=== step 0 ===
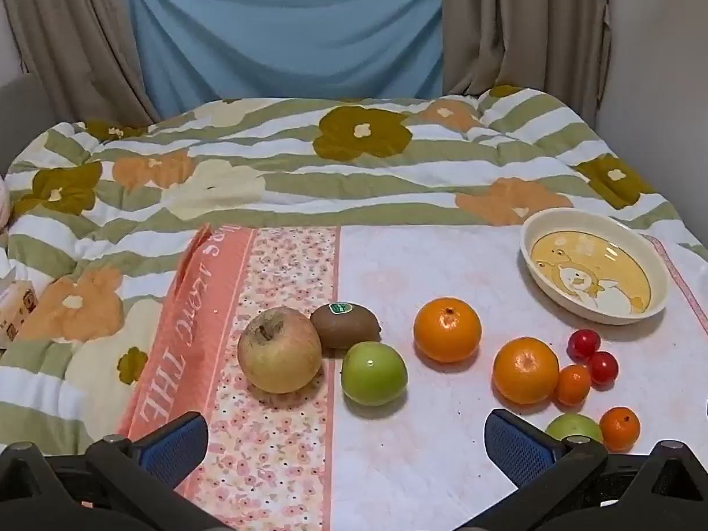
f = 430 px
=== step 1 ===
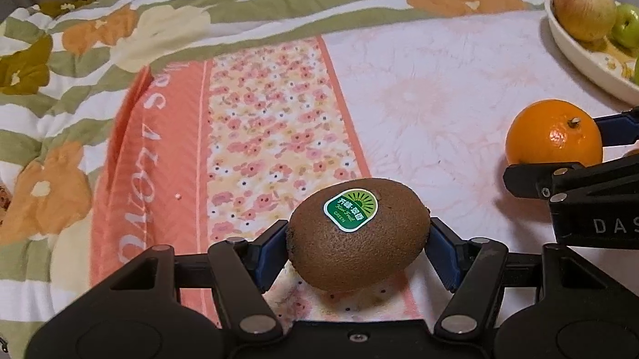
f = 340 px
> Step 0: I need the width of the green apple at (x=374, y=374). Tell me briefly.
2.1 inches wide.
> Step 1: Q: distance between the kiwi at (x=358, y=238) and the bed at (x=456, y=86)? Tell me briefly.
About 7.2 inches apart.
